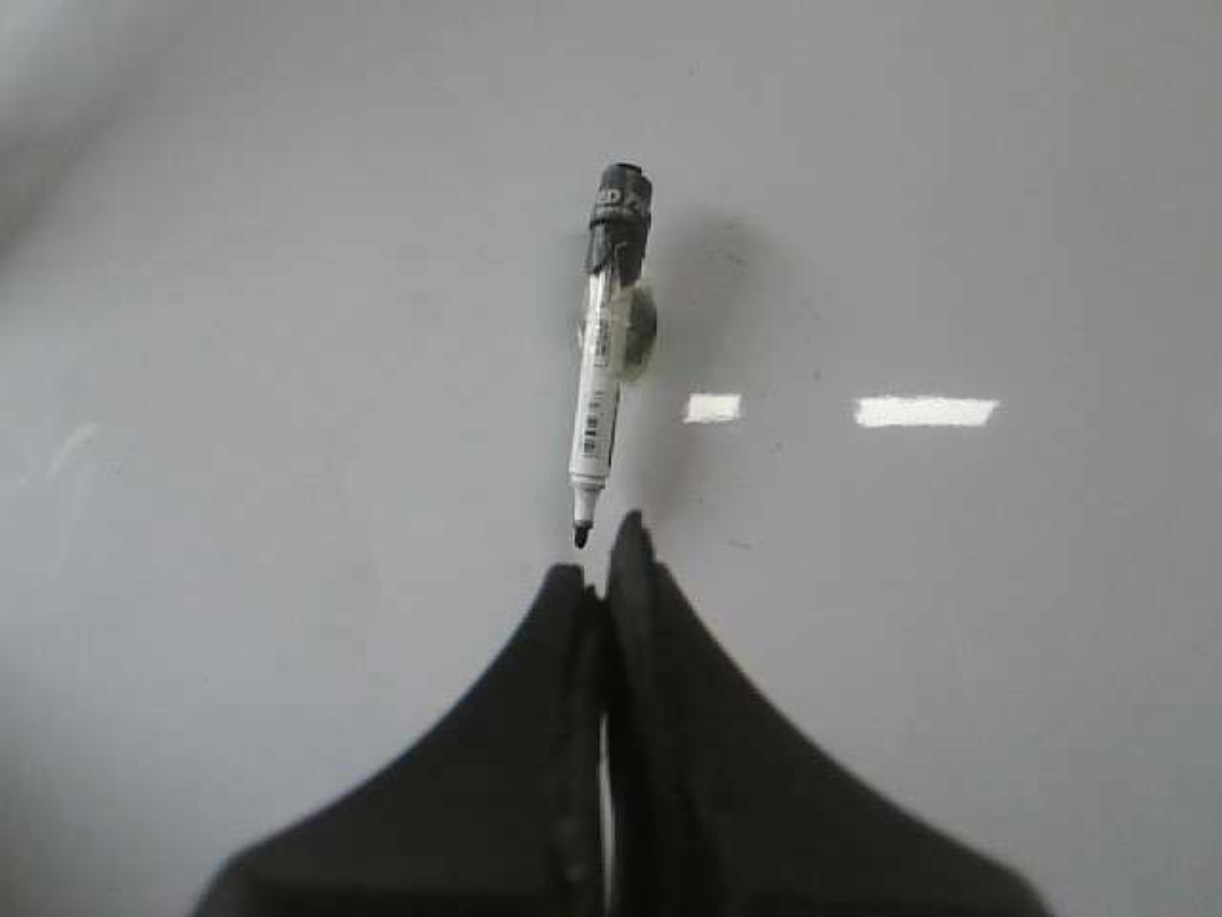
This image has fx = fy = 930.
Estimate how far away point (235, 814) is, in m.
0.340
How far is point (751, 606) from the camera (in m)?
0.341
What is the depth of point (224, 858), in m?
0.323
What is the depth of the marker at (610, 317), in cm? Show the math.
Real span ≈ 12.8 cm
Edge pixels: (589, 532), (626, 164)
Span in the image = √((626 - 589)² + (532 - 164)²) = 370 px
Distance = focal length · real span / span in the image = 930 · 12.8 / 370 = 32.2 cm
